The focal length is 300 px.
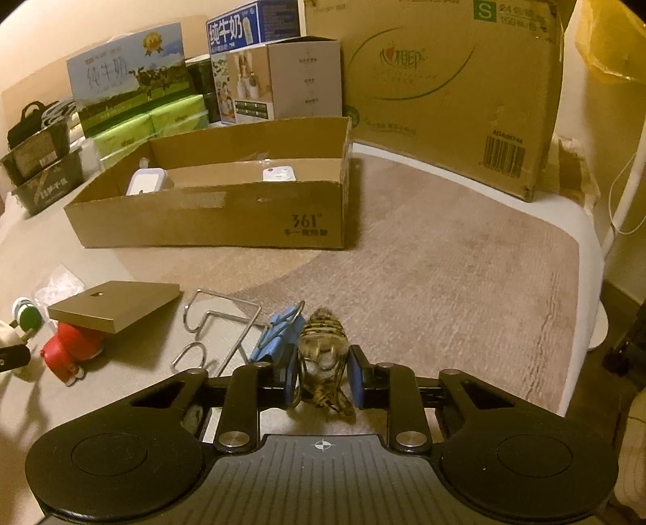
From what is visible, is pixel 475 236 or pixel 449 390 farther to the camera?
pixel 475 236

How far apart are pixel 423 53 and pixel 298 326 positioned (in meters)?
0.36

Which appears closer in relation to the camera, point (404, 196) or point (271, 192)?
point (271, 192)

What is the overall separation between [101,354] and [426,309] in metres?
0.25

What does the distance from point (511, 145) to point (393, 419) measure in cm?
36.4

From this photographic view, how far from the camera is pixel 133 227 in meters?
0.26

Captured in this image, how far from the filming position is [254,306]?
22.0 cm

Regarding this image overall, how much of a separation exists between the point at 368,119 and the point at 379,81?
0.07m

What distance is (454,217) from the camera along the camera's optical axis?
29.0cm

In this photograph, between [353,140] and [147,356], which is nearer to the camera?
[147,356]

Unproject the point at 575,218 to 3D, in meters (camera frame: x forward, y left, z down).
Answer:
(0.284, -0.330, -0.080)

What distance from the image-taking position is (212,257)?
26.2 centimetres

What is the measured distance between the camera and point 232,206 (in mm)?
236

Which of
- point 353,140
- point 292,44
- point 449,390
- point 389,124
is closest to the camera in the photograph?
point 449,390

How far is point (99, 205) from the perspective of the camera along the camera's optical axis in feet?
0.80

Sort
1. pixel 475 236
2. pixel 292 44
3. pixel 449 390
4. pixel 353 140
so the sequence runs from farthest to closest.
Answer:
pixel 353 140 → pixel 292 44 → pixel 475 236 → pixel 449 390

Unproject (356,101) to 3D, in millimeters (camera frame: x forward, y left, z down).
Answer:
(411, -53, -279)

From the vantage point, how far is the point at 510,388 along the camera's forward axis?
0.15 m

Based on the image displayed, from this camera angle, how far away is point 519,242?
256mm

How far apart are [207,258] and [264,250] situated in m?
0.05

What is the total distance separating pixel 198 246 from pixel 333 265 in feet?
0.44

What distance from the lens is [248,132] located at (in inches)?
15.16

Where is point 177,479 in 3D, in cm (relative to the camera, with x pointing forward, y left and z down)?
(4.1, 2.7, 3.7)
